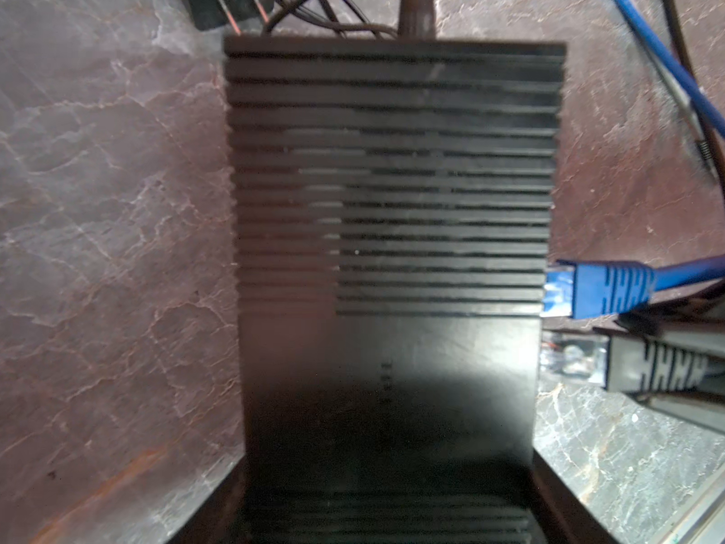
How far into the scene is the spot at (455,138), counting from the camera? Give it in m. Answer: 0.062 m
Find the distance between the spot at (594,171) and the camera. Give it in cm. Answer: 19.6 cm
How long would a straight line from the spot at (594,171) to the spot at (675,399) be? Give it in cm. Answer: 18.0 cm
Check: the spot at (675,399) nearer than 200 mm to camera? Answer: yes
